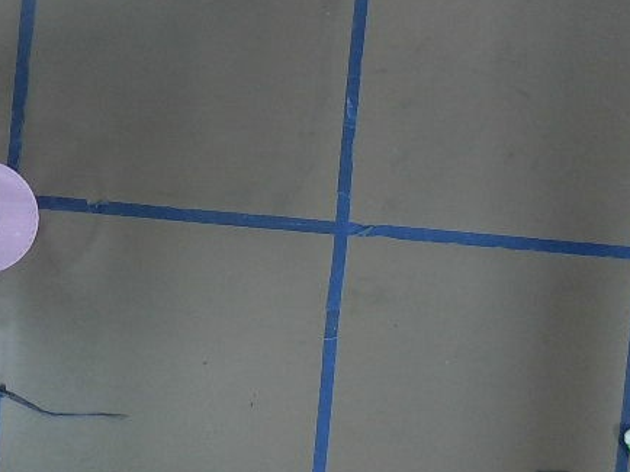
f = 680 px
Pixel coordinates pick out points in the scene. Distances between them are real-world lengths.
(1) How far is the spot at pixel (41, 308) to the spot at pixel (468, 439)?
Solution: 34.0 centimetres
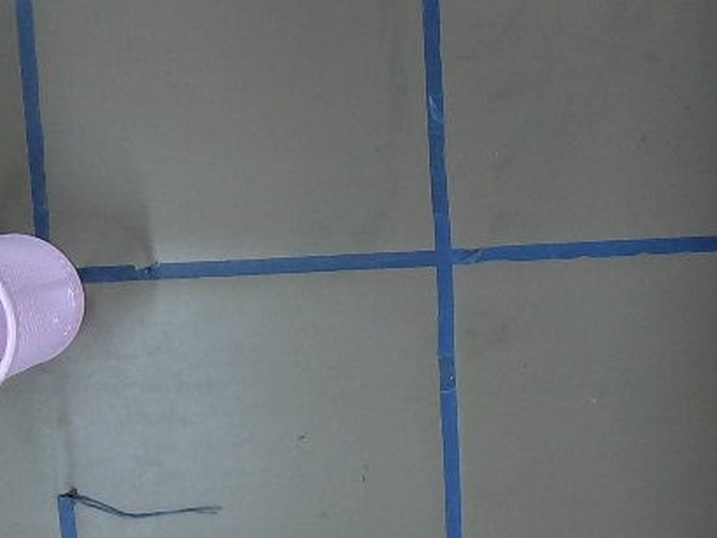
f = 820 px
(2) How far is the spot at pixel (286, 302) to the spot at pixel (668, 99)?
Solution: 26.4 centimetres
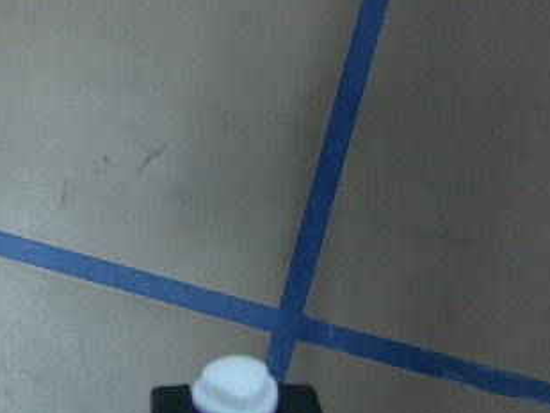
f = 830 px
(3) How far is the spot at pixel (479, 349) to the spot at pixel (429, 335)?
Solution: 2.1 centimetres
